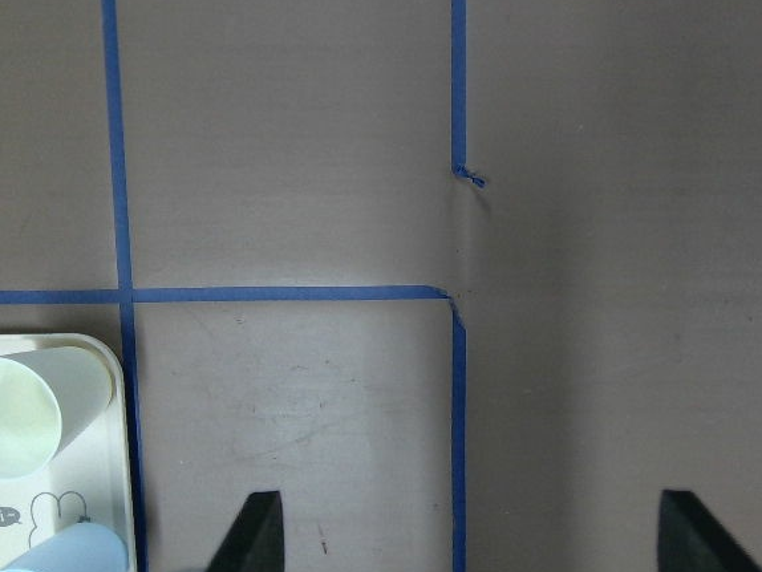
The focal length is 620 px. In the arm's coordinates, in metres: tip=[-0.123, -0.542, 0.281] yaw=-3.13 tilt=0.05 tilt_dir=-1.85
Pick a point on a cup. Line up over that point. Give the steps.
Cup: at (81, 564)
Spot straight below the gripper: (442, 336)
Offset right in the image ~ -0.247 m
Offset up in the image ~ -0.143 m
Image right, in the arm's axes = (cos(yaw), sin(yaw)) = (cos(-3.13), sin(-3.13)) = (-1.000, -0.012)
Image up, in the arm's axes = (-sin(yaw), cos(yaw)) = (0.012, -1.000)
Move = offset right * image right + offset up * image up = -0.247 * (-1.000, -0.012) + (-0.143) * (0.012, -1.000) = (0.245, 0.146) m
New position = tip + move = (-0.123, -0.542) + (0.245, 0.146) = (0.122, -0.396) m
Length of the move = sqrt(0.245**2 + 0.146**2) = 0.285 m
Lined up already (within 0.02 m)? 0.285 >= 0.02, so no
